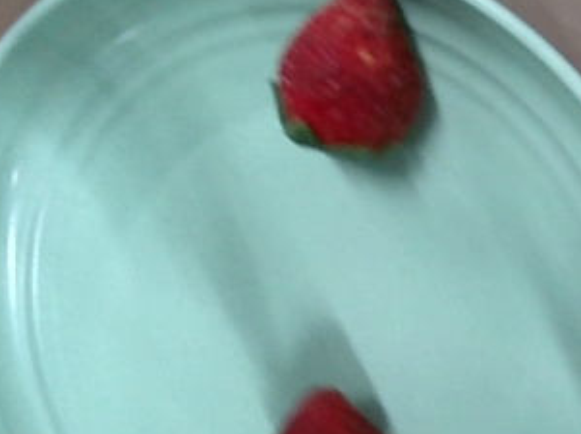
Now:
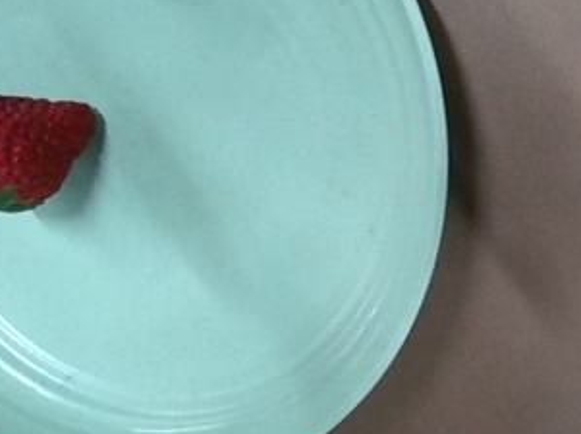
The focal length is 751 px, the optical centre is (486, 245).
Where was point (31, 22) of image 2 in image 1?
[212, 194]
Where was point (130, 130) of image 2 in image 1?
[303, 329]
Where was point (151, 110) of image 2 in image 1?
[331, 314]
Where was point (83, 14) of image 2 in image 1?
[272, 197]
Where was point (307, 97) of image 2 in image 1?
[518, 339]
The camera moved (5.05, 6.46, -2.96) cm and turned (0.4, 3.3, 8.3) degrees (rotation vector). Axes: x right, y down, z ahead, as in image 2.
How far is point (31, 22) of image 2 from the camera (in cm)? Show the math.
Same point in image 1: (212, 194)
Lens distortion: small
With the camera's turn undone = (212, 194) rotated by (-0.4, -3.3, -8.3) degrees = (158, 242)
Disparity in y = 242 − 22 = 220 px
Pixels from centre = 242 − 245 = -3 px
Depth = (focal length × move down − pixels from centre × move ahead) / disparity = (751 × 6.46 − (-3) × (-2.96)) / 220 = (4851.46 − 8.88) / 220 = 4842.58 / 220 = 22.0 cm
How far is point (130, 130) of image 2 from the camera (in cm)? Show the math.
Same point in image 1: (303, 329)
Lens distortion: small
With the camera's turn undone = (303, 329) rotated by (-0.4, -3.3, -8.3) degrees = (271, 365)
Disparity in y = 365 − 130 = 235 px
Pixels from centre = 365 − 245 = 120 px
Depth = (focal length × move down − pixels from centre × move ahead) / disparity = (751 × 6.46 − 120 × (-2.96)) / 235 = (4851.46 − (-355.2)) / 235 = 5206.66 / 235 = 22.2 cm
